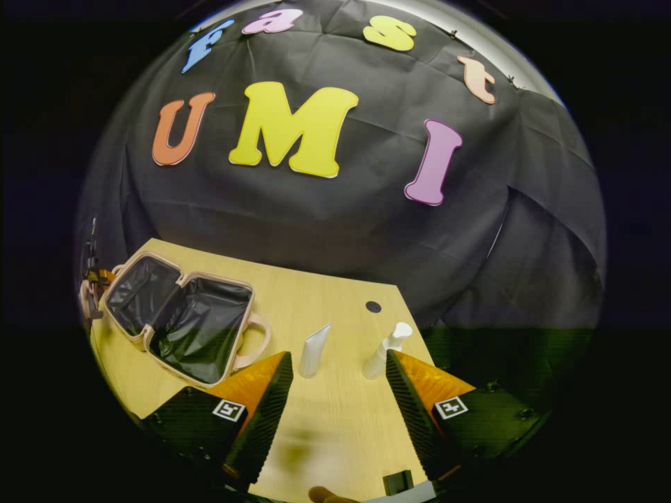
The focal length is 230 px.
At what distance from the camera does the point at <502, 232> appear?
I'd estimate 803 millimeters.
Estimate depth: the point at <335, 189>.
Roughly 683 millimeters from the viewpoint.
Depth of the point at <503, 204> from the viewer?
I'd estimate 724 millimeters.
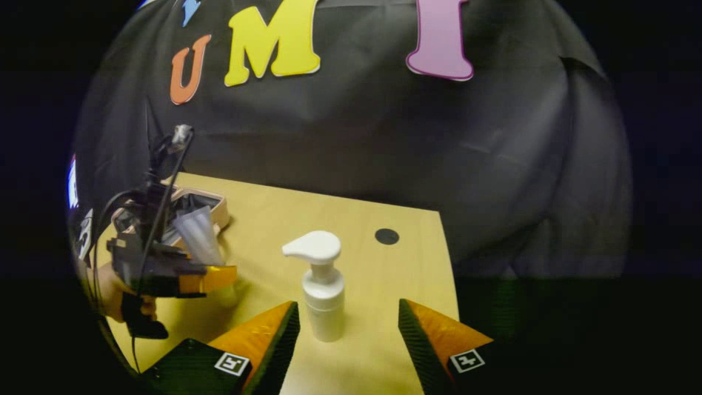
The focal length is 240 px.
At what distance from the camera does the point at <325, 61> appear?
I'd estimate 543 millimeters.
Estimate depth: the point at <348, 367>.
Roughly 247 millimeters from the viewpoint.
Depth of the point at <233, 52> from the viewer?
I'd estimate 552 millimeters.
